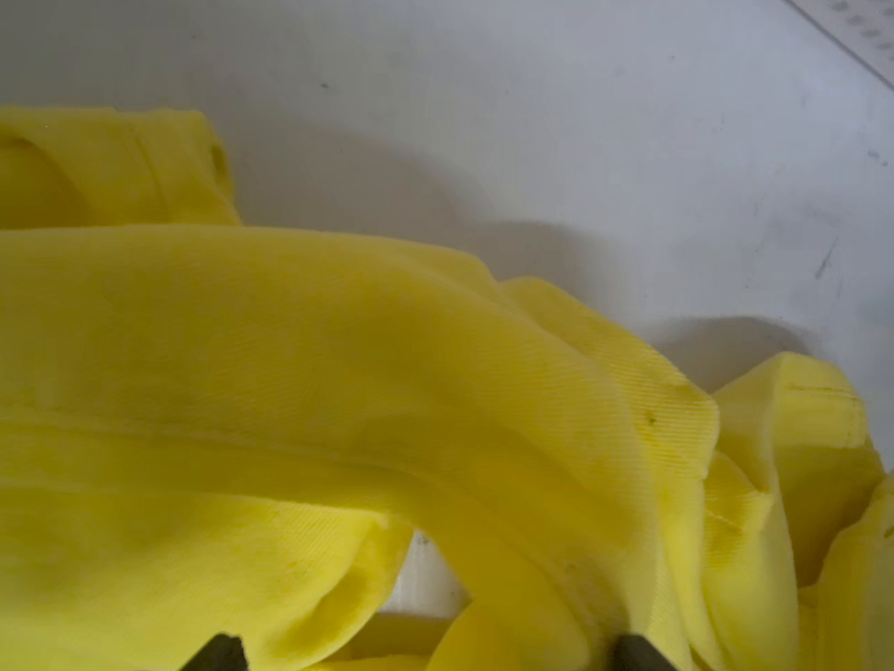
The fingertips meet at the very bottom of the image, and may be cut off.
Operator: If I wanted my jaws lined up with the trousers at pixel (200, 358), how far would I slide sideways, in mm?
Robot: 47 mm left
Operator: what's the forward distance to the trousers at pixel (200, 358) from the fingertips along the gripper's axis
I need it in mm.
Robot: approx. 28 mm
